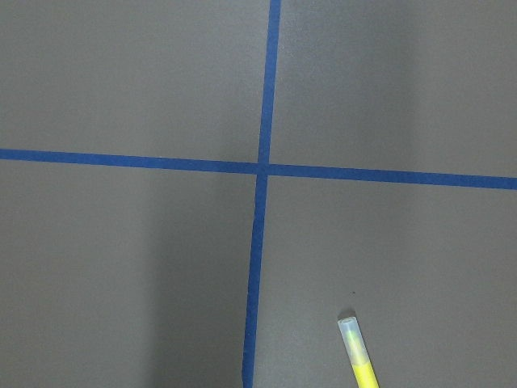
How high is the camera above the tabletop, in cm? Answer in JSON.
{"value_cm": 32.9}

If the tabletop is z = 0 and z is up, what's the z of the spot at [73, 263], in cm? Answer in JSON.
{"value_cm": 0.0}

